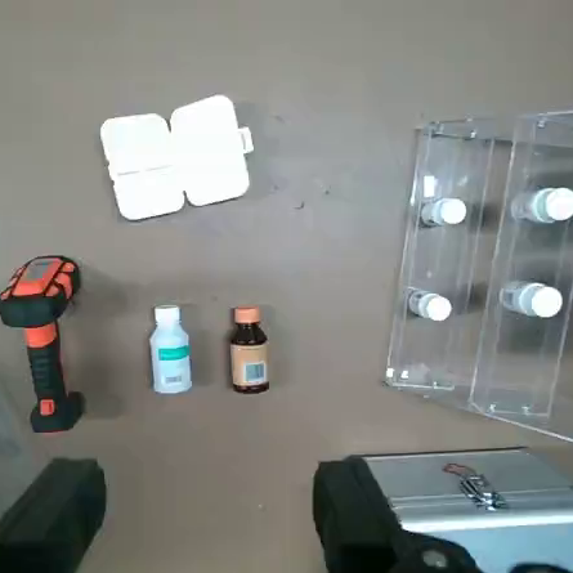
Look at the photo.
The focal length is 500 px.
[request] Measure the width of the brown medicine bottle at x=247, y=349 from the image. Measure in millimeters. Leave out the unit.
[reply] 43
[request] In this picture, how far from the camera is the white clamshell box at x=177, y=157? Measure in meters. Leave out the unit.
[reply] 0.556
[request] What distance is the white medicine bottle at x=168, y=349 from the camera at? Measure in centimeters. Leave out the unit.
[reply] 57.1
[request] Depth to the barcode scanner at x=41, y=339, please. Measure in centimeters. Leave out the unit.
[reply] 51.4
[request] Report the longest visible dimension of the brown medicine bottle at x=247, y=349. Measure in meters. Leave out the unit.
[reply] 0.100
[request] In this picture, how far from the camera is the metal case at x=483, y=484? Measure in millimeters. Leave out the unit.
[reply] 551
